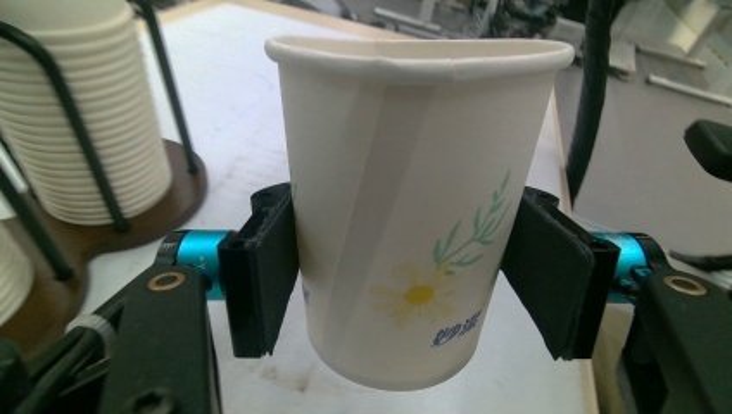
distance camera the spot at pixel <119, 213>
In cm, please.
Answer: 21.5 cm
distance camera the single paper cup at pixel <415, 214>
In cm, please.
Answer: 7.3 cm
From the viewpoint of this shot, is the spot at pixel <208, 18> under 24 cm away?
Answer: Nope
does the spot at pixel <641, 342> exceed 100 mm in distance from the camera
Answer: Nope
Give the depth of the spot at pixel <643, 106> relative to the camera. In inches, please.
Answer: 82.9 in
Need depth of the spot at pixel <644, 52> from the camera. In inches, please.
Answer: 121.6 in
